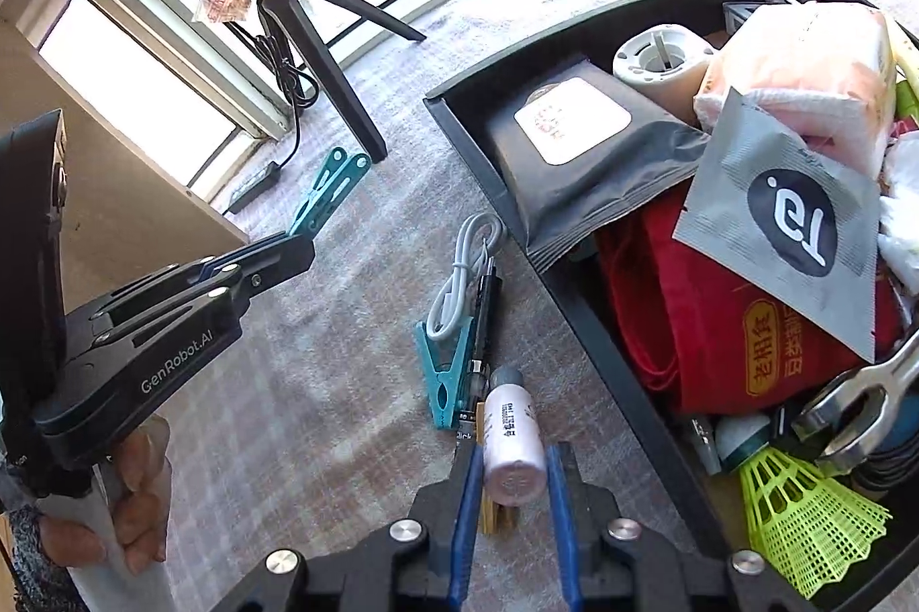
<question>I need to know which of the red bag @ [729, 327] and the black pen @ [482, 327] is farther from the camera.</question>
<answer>The black pen.</answer>
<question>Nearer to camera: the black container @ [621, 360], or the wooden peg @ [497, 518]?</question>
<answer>The black container.</answer>
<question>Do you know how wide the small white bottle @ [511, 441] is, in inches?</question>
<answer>Around 0.7 inches.</answer>
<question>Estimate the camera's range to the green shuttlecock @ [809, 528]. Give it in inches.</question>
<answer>Around 3.9 inches.</answer>
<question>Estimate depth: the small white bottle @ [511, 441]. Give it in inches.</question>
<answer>Around 4.9 inches.</answer>
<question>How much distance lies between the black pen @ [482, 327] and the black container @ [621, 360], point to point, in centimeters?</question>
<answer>Around 7.8 centimeters.</answer>
